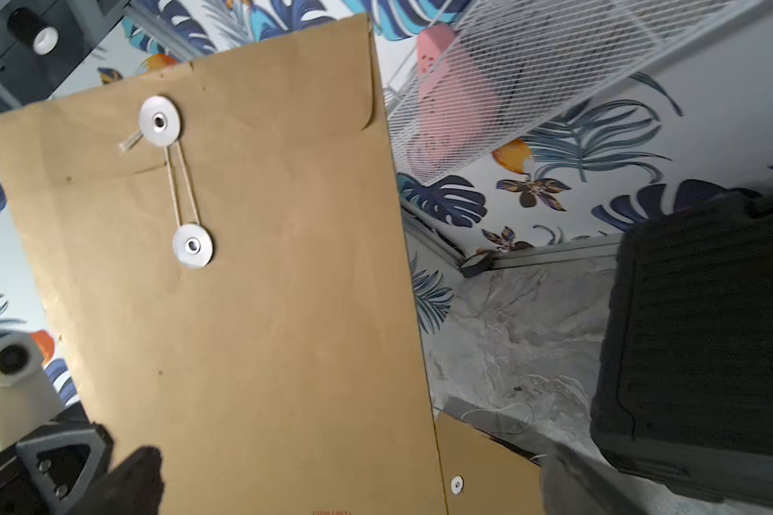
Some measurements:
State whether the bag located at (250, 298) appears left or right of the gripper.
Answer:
Left.
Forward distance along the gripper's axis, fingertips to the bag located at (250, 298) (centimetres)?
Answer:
12.0 centimetres.
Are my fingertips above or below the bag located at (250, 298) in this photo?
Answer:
Below.
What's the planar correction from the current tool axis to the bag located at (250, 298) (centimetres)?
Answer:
Left by 6.1 centimetres, then down by 3.3 centimetres.
